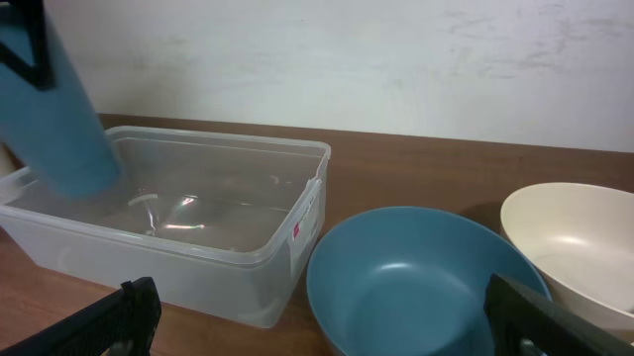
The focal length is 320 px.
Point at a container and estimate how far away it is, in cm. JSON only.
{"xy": [205, 222], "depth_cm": 40.6}
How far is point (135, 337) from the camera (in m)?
0.083
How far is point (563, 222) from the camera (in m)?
0.336
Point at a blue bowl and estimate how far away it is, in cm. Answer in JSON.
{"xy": [403, 263], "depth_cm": 31.2}
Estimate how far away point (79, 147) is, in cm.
31.2
